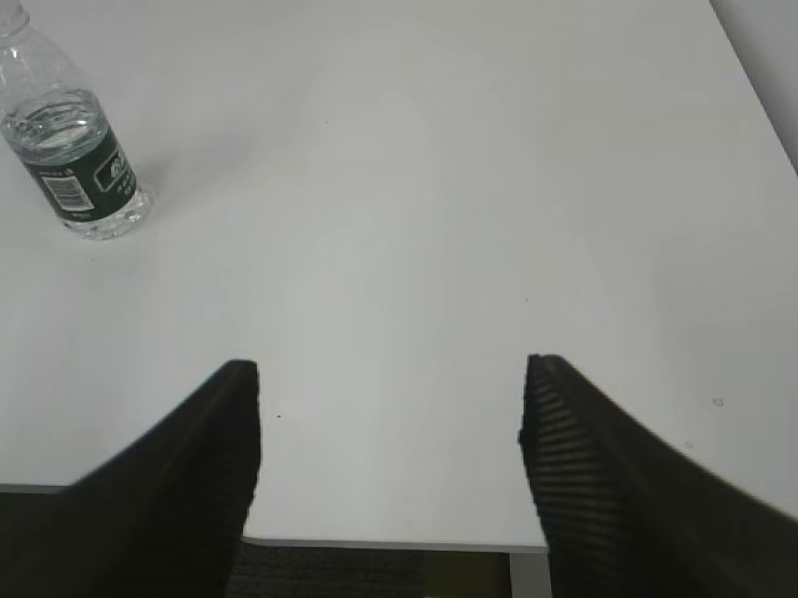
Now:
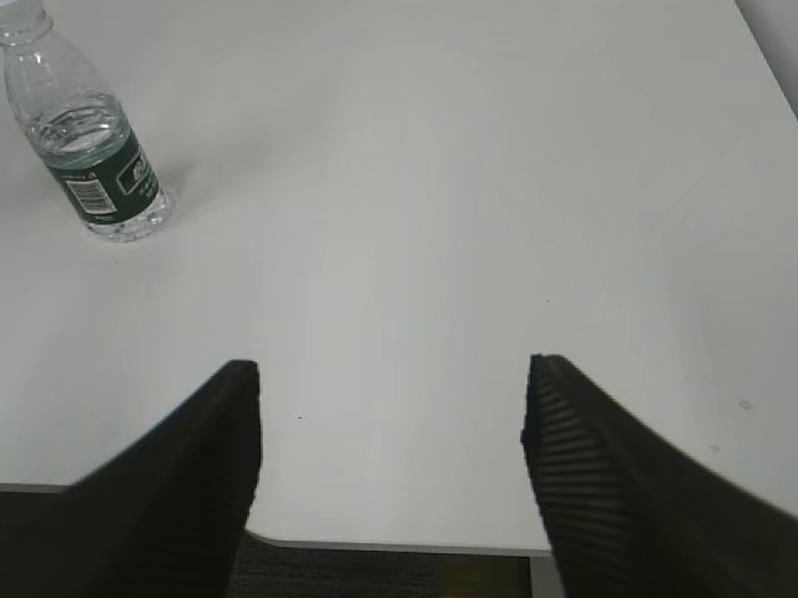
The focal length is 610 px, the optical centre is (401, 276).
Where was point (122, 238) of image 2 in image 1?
[100, 236]
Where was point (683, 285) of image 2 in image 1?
[660, 285]
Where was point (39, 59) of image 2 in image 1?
[15, 53]
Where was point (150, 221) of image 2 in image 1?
[128, 218]
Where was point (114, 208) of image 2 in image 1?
[91, 205]
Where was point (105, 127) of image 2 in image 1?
[82, 124]
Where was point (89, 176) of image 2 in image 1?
[65, 172]
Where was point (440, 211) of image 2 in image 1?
[421, 210]
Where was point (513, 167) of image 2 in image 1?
[493, 167]
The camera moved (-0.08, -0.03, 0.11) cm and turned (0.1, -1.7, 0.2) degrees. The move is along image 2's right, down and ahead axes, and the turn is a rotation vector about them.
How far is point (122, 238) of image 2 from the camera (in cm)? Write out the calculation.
Match in image 1: (100, 236)
Lens distortion: small
Without the rotation = (100, 236) rotated by (-0.1, 1.7, -0.2) degrees = (122, 239)
Shift in y = 239 - 238 = 1 px, too small to triangulate
Depth: about 44.4 cm
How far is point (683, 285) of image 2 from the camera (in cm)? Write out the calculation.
Match in image 1: (660, 285)
Lens distortion: small
Without the rotation = (660, 285) rotated by (-0.1, 1.7, -0.2) degrees = (682, 285)
Shift in x = 682 - 683 = -1 px, too small to triangulate
Depth: about 41.9 cm
